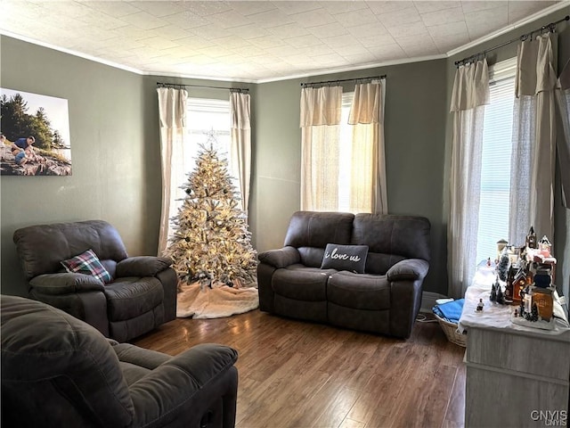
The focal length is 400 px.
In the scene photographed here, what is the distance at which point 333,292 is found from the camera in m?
3.79

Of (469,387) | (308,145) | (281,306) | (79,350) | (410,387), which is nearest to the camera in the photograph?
(79,350)

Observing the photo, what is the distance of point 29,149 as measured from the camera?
12.3 feet

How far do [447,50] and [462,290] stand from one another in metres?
2.40

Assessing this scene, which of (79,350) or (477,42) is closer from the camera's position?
(79,350)

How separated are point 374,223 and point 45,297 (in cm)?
314

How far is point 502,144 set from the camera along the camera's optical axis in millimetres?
3652

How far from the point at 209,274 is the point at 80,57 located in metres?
2.65

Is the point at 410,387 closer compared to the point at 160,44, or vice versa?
the point at 410,387

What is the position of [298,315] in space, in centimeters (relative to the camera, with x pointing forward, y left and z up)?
(400, -14, -100)

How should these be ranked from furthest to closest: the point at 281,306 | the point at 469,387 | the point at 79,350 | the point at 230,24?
the point at 281,306
the point at 230,24
the point at 469,387
the point at 79,350

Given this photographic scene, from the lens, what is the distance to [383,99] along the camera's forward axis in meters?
4.56

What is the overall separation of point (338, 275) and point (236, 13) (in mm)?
2426

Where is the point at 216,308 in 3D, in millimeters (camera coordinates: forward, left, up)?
(4414, 743, -1024)

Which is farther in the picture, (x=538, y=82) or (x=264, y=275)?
(x=264, y=275)

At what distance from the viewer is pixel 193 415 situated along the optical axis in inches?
62.0

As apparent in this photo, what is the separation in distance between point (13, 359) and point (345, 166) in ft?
13.7

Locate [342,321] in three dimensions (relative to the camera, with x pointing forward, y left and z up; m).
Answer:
(3.77, -0.54, -1.00)

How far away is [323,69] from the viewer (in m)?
4.80

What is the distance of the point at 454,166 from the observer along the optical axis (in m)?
4.02

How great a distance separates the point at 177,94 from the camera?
502 centimetres

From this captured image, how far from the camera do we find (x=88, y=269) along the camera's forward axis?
3.60m

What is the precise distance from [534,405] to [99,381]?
1835 mm
